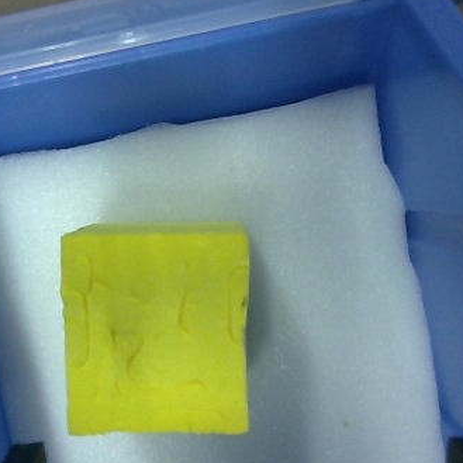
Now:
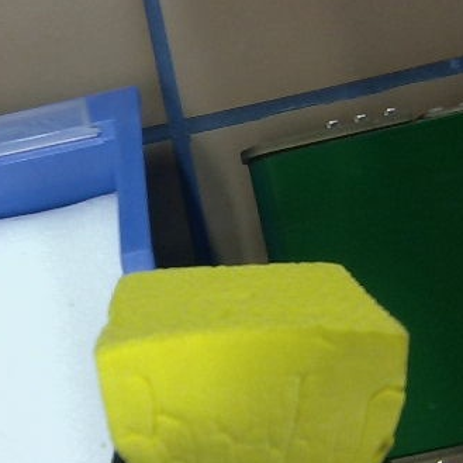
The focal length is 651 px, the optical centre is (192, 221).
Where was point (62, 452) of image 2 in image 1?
[377, 405]
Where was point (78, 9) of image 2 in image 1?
out of view
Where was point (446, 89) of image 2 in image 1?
out of view
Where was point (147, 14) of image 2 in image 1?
out of view
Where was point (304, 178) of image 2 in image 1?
out of view
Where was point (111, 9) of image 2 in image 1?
out of view
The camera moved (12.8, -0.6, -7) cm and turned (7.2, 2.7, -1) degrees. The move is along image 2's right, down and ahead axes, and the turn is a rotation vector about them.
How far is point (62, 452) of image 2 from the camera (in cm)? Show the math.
In image 1: (377, 405)
Lens distortion: small
With the camera's turn undone = (377, 405) rotated by (-7.2, -2.7, 1) degrees = (348, 497)
Disparity in x = 348 - 62 = 286 px
Pixels from centre = 348 - 192 = 156 px
Depth = (focal length · move right - pixels from centre · move ahead) / disparity = (651 · 12.8 - 156 · (-7)) / 286 = (8332.8 - (-1092)) / 286 = 9424.8 / 286 = 33.0 cm
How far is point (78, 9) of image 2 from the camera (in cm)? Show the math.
In image 1: out of view, so can't triangulate
Estimated depth ≈ 36.9 cm
